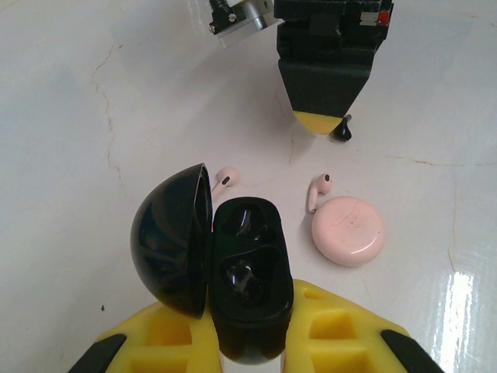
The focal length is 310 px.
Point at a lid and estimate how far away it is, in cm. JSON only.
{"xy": [172, 225], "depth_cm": 7.4}
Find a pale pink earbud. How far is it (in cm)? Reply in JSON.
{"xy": [321, 186], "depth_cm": 23.4}
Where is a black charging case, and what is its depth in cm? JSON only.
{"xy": [185, 254], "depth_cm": 7.0}
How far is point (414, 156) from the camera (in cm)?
25.7
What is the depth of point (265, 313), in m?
0.073
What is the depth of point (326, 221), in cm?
20.7
